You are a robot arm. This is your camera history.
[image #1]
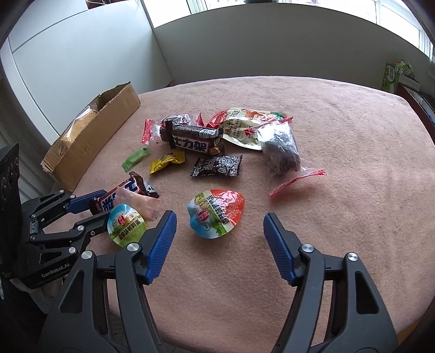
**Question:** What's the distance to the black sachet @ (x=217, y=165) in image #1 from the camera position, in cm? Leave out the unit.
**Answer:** 16.5

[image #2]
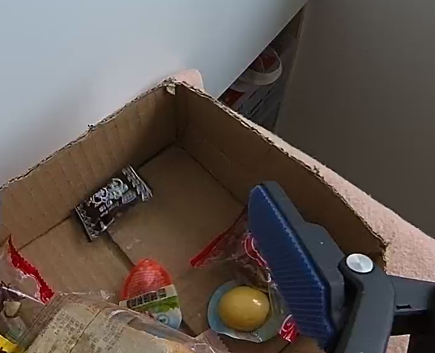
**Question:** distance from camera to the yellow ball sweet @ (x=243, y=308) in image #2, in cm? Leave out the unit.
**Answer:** 19.4

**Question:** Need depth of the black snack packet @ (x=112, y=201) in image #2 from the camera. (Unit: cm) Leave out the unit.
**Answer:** 23.0

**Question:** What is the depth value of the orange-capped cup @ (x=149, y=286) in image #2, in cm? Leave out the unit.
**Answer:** 20.0

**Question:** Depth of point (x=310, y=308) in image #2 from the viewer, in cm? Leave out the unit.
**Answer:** 8.4

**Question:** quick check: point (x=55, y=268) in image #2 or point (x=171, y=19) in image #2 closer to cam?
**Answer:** point (x=55, y=268) in image #2

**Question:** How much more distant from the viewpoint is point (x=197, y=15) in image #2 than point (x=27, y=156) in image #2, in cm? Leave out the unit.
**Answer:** 7.7

